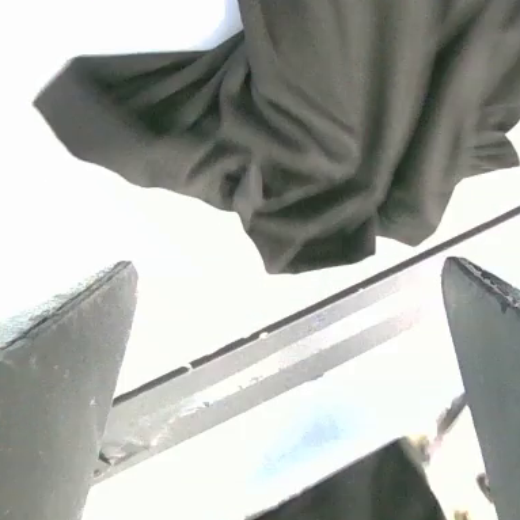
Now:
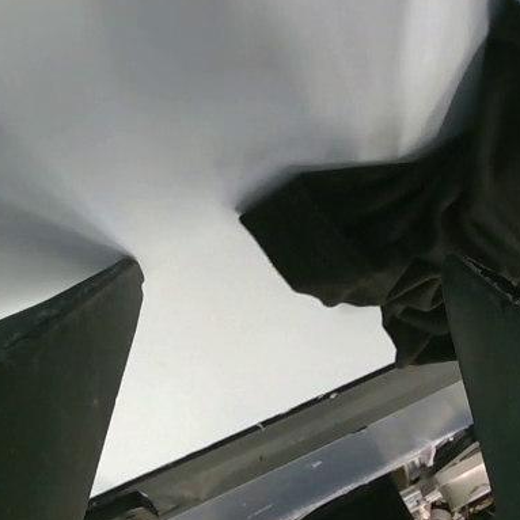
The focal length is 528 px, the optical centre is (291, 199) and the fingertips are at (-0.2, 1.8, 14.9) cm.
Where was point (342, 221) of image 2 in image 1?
[133, 105]
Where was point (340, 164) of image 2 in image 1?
[119, 51]
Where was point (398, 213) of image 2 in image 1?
[191, 98]
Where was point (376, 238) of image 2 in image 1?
[172, 122]
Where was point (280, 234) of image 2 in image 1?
[68, 114]
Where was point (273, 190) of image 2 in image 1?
[57, 75]
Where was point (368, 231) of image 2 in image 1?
[165, 116]
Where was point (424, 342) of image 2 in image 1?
[292, 248]
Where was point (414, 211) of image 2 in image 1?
[206, 95]
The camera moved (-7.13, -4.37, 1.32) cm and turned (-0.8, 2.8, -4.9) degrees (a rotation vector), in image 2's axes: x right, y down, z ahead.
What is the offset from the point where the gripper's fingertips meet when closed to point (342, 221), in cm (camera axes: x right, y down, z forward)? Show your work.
Match in image 1: (133, 105)
Lens distortion: small
Without the rotation = (133, 105) rotated by (0.8, -2.8, 4.9) degrees = (113, 81)
Parallax in x = 113 − 342 = -229 px
Pixels from centre = 113 − 291 = -178 px
Depth = (focal length × move right − pixels from centre × move ahead) / parallax = (528 × (-7.13) − (-178) × 1.32) / (-229) = (-3764.64 − (-234.96)) / (-229) = -3529.68 / (-229) = 15.4 cm
Right of the camera = (x − centre x) × depth / focal length = (342 − 291) × 15.4 / 528 = 1.5 cm
Down from the camera = (y − centre y) × depth / focal length = (221 − 199) × 15.4 / 528 = 0.6 cm
Offset = (right, down, depth) − fingertips = (1.5, 0.6, 15.4) − (-0.2, 1.8, 14.9) = (1.7, -1.2, 0.5) cm
Would the fingertips close on that exact spot? maybe
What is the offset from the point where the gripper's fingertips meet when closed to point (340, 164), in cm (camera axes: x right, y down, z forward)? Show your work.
Match in image 1: (119, 51)
Lens distortion: small
Without the rotation = (119, 51) rotated by (0.8, -2.8, 4.9) degrees = (103, 25)
Parallax in x = 103 − 340 = -237 px
Pixels from centre = 103 − 291 = -188 px
Depth = (focal length × move right − pixels from centre × move ahead) / parallax = (528 × (-7.13) − (-188) × 1.32) / (-237) = (-3764.64 − (-248.16)) / (-237) = -3516.48 / (-237) = 14.8 cm
Right of the camera = (x − centre x) × depth / focal length = (340 − 291) × 14.8 / 528 = 1.4 cm
Down from the camera = (y − centre y) × depth / focal length = (164 − 199) × 14.8 / 528 = -1.0 cm
Offset = (right, down, depth) − fingertips = (1.4, -1.0, 14.8) − (-0.2, 1.8, 14.9) = (1.6, -2.8, -0.1) cm
Would the fingertips close on that exact spot? no
